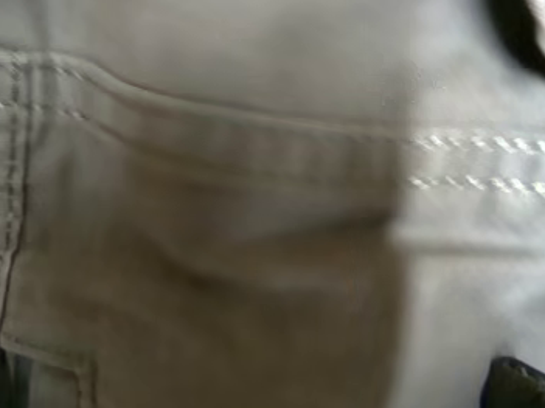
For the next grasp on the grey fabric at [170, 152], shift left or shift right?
Left, judging by the image.

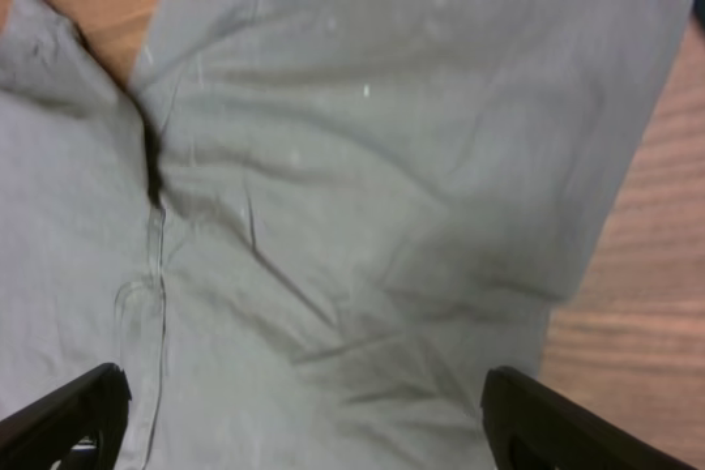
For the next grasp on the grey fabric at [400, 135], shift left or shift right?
Right, judging by the image.

